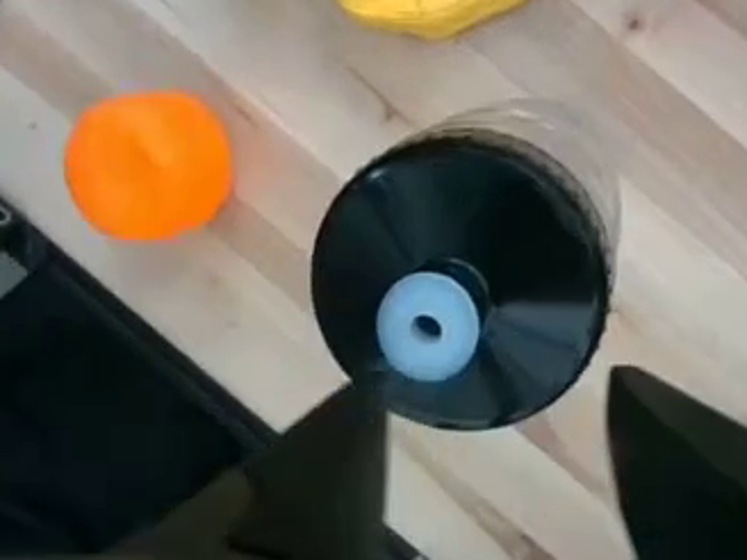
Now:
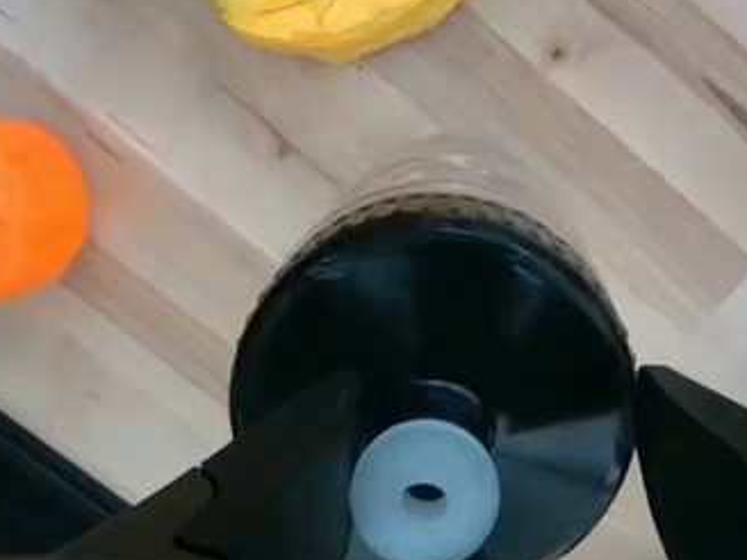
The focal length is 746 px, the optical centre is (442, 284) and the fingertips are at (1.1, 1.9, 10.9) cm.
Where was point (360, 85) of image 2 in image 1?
[457, 57]
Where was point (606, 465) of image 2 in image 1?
[578, 338]
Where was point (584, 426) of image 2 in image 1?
[562, 302]
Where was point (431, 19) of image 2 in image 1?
out of view
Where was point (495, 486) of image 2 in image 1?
[476, 325]
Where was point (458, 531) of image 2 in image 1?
[448, 354]
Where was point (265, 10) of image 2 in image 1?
out of view
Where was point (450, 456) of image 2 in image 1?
[447, 300]
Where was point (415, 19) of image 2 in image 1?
out of view
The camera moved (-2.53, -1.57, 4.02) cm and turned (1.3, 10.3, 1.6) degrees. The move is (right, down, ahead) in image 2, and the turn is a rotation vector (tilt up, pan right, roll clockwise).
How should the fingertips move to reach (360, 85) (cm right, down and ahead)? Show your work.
Match in image 1: (457, 57)
Lens distortion: small
Without the rotation = (457, 57) rotated by (-1.3, -10.3, -1.6) degrees = (316, 74)
Disparity in x = 316 - 360 = -44 px
Pixels from centre = 316 - 442 = -126 px
Depth = (focal length · move right - pixels from centre · move ahead) / disparity = (746 · (-2.53) - (-126) · 4.02) / (-44) = (-1887.38 - (-506.52)) / (-44) = -1380.86 / (-44) = 31.4 cm
Right of the camera = (x - centre x) · depth / focal length = (360 - 442) · 31.4 / 746 = -3.5 cm
Down from the camera = (y - centre y) · depth / focal length = (85 - 284) · 31.4 / 746 = -8.4 cm
Offset = (right, down, depth) - fingertips = (-3.5, -8.4, 31.4) - (1.1, 1.9, 10.9) = (-4.6, -10.3, 20.5) cm
If I closed now, would that point be between the fingertips? no
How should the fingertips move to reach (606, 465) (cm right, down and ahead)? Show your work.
Match in image 1: (578, 338)
Lens distortion: small
Without the rotation = (578, 338) rotated by (-1.3, -10.3, -1.6) degrees = (444, 352)
Disparity in x = 444 - 606 = -162 px
Pixels from centre = 444 - 442 = 2 px
Depth = (focal length · move right - pixels from centre · move ahead) / disparity = (746 · (-2.53) - 2 · 4.02) / (-162) = (-1887.38 - 8.04) / (-162) = -1895.42 / (-162) = 11.7 cm
Right of the camera = (x - centre x) · depth / focal length = (606 - 442) · 11.7 / 746 = 2.6 cm
Down from the camera = (y - centre y) · depth / focal length = (465 - 284) · 11.7 / 746 = 2.8 cm
Offset = (right, down, depth) - fingertips = (2.6, 2.8, 11.7) - (1.1, 1.9, 10.9) = (1.5, 0.9, 0.8) cm
If I closed now, would that point be between the fingertips? maybe
